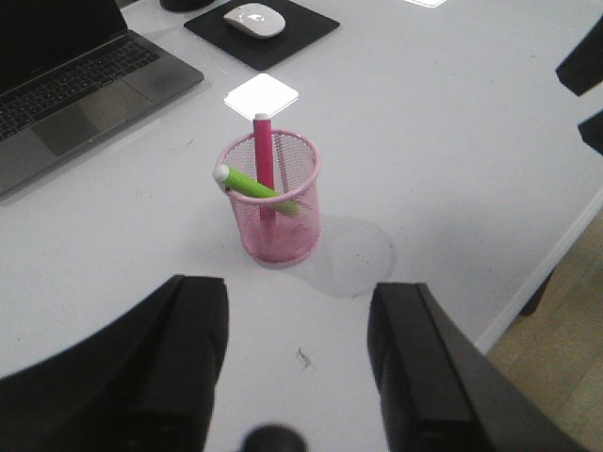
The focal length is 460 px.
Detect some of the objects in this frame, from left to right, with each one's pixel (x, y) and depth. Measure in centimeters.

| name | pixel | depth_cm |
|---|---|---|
| gray laptop | [73, 72] | 67.8 |
| green marker | [232, 178] | 36.3 |
| white computer mouse | [255, 20] | 70.1 |
| red marker | [262, 125] | 39.7 |
| white sticky note pad | [263, 93] | 61.9 |
| pink mesh pen holder | [283, 230] | 39.6 |
| black mouse pad | [304, 26] | 71.9 |

